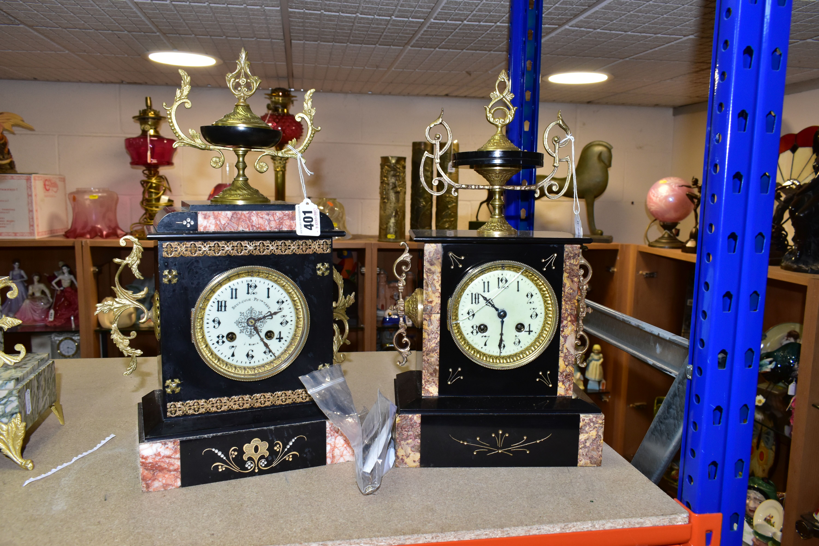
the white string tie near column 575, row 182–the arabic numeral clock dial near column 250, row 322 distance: 38 centimetres
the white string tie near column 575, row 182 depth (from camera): 85 centimetres
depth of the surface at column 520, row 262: 88 centimetres
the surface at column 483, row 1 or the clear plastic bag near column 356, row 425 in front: the clear plastic bag near column 356, row 425
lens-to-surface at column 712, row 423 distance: 77 centimetres
